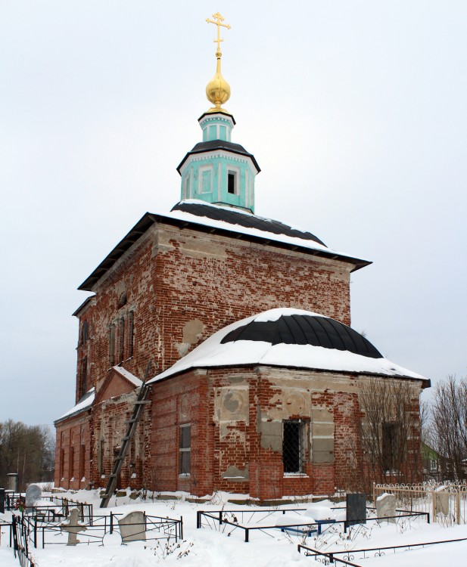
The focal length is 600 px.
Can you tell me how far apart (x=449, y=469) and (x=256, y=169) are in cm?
1317

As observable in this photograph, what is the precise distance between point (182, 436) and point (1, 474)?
59.0 m

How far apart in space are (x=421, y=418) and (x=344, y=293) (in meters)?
5.15

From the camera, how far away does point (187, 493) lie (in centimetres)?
1424

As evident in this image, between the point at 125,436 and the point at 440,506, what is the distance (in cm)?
890

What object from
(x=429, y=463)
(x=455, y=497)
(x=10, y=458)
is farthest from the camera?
(x=10, y=458)

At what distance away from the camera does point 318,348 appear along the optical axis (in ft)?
50.2

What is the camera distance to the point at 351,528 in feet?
34.5

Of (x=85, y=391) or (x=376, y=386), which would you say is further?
(x=85, y=391)

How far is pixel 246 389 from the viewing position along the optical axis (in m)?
14.1

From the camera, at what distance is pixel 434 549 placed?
8.45 metres

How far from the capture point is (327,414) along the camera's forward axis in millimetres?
14586

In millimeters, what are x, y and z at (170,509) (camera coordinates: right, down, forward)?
(-1374, 4959, 13125)

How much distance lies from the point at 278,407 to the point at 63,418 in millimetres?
17281

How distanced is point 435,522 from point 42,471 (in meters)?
74.0

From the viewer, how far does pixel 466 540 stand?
8.80 metres

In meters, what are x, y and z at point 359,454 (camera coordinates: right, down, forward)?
(3.09, 4.21, 14.74)

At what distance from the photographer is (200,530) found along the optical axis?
417 inches

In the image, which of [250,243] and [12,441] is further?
[12,441]

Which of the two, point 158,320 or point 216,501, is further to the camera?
point 158,320

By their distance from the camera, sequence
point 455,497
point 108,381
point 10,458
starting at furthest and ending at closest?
point 10,458 → point 108,381 → point 455,497

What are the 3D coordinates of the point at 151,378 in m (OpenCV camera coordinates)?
(-2.27, 2.64, 16.67)

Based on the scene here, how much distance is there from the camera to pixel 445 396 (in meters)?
22.0
